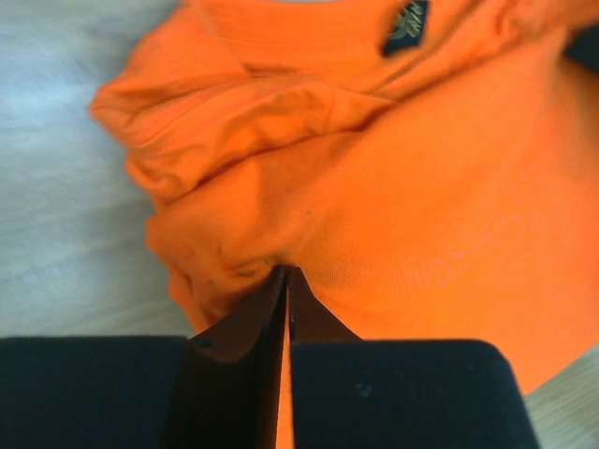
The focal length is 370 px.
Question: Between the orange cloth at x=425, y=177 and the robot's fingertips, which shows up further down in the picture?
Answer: The robot's fingertips.

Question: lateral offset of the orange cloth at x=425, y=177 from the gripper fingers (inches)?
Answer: Right by 2.3 inches.

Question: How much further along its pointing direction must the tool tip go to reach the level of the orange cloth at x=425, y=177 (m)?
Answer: ~0.036 meters.

